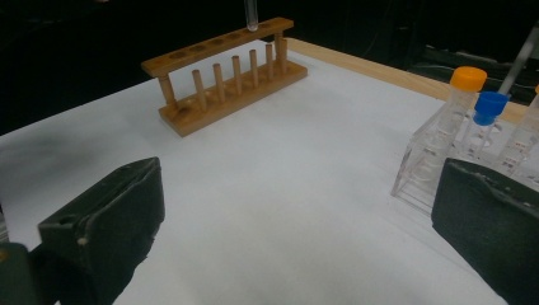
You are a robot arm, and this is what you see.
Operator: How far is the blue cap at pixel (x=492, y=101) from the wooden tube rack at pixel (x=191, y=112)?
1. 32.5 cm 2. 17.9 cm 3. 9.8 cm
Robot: 1. 32.5 cm
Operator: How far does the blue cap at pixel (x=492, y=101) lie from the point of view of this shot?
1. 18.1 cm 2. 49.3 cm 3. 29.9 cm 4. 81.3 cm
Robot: 1. 18.1 cm
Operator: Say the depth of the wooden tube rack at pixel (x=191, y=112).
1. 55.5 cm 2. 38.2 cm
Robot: 2. 38.2 cm
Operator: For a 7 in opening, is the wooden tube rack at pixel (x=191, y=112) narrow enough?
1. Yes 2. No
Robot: 1. Yes
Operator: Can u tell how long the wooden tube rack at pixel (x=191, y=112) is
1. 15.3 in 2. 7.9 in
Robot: 2. 7.9 in
